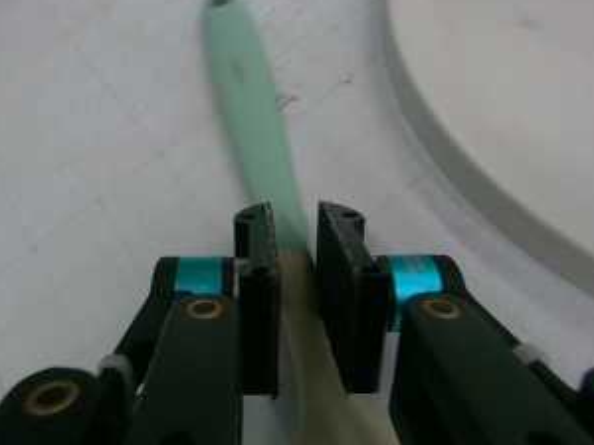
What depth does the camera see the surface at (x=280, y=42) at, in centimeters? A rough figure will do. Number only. 14
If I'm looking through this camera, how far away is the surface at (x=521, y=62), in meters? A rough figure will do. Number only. 0.12
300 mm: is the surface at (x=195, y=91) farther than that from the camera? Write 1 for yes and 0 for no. 0
